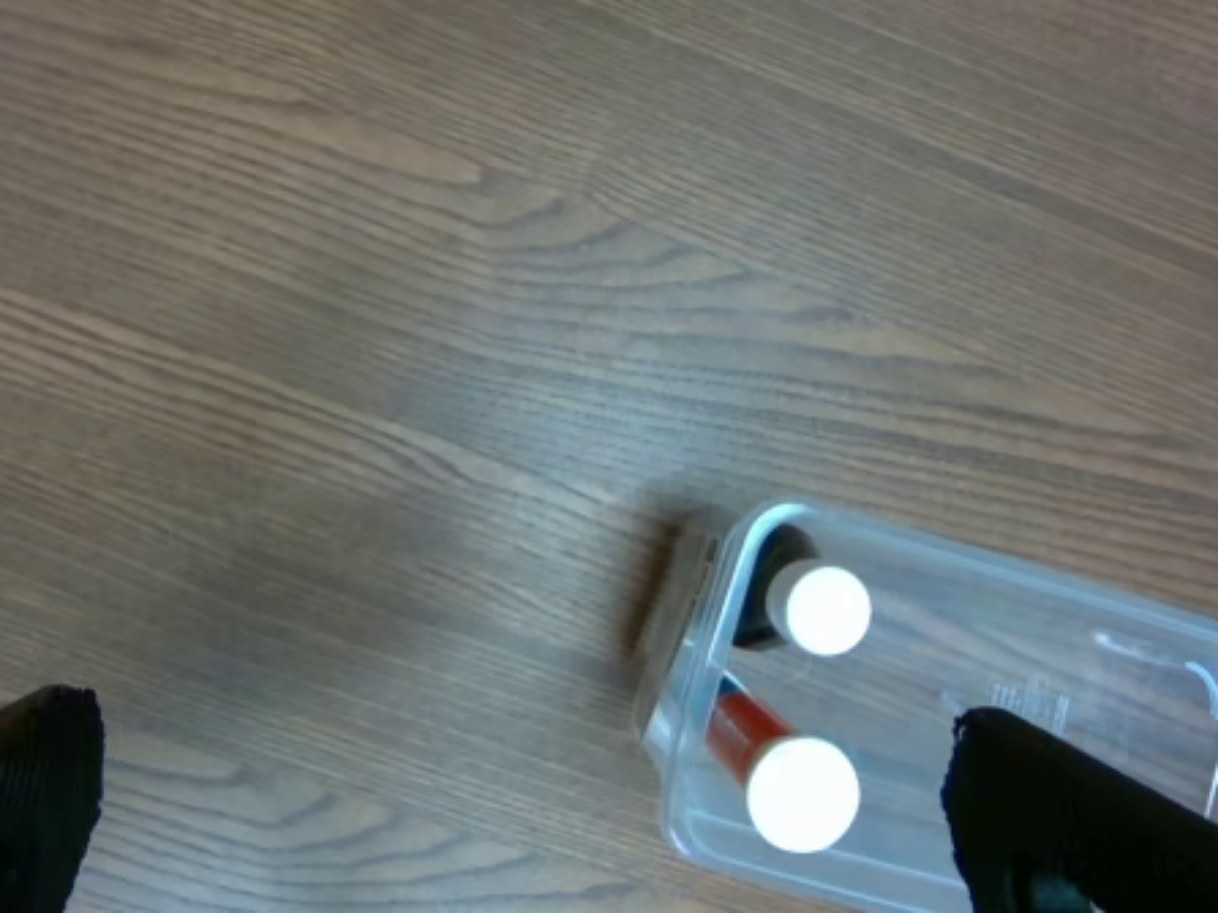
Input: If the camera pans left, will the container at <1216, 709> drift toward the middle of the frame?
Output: No
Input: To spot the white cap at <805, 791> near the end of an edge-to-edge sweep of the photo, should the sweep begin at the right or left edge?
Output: Left
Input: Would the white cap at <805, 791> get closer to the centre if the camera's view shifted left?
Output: No
